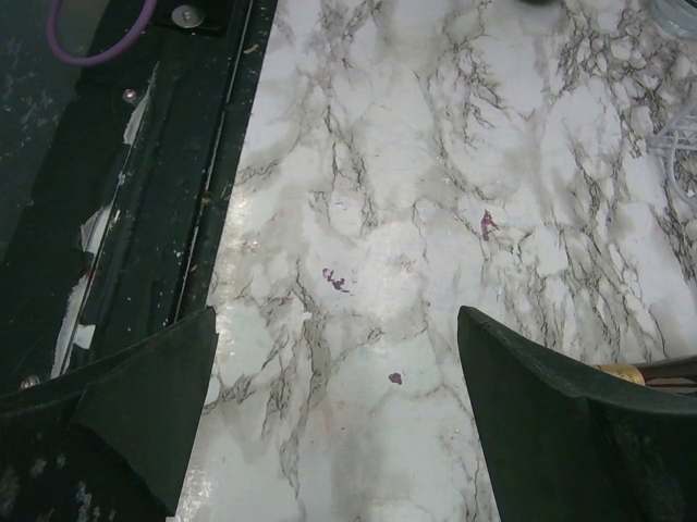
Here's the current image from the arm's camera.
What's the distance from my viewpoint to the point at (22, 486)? About 6.3 cm
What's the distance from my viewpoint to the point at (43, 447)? About 6.7 cm
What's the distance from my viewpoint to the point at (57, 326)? About 28.7 cm
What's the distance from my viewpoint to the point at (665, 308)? About 33.5 cm
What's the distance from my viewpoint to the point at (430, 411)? About 29.0 cm
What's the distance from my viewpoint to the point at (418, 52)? About 41.5 cm
